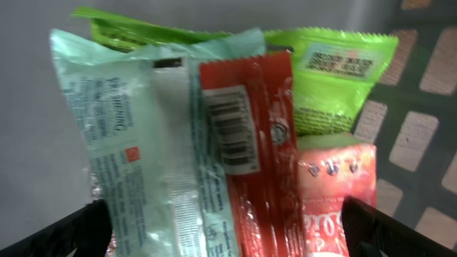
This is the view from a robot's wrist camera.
forward end effector travel left to the packet at pixel column 246, row 84 - 6mm.
horizontal and vertical TCP correction for the packet at pixel column 246, row 84 - Right by 7mm, up by 51mm.
Image up/down needed from the gripper's centerline for the printed barcode at pixel column 227, row 100 - Up.
